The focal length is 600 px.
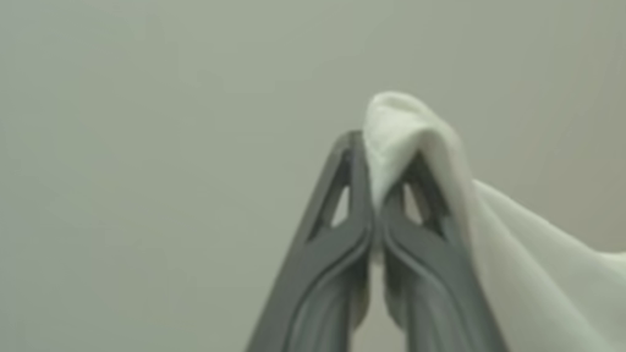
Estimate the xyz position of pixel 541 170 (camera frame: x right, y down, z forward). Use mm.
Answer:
(182, -5, 463)

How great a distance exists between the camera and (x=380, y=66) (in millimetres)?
458

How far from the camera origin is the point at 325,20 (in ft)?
1.585

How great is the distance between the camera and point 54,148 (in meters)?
0.496

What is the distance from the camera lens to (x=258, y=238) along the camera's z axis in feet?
1.472

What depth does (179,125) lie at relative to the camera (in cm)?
47.6

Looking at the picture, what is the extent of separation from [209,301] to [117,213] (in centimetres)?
9.9

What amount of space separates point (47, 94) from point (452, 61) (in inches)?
13.29

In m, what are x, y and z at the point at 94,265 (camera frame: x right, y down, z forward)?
(-0.163, 0.066, 0.470)

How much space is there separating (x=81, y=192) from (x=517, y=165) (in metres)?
0.345

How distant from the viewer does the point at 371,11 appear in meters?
0.476

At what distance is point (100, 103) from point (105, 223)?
0.325ft

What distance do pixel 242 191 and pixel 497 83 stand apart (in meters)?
0.217

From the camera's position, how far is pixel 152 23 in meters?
0.503

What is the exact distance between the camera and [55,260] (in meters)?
0.477

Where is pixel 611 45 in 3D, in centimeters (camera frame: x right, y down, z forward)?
(24.4, -10.6, 46.1)

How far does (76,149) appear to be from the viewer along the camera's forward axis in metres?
0.492

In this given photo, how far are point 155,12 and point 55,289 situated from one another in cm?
23.4
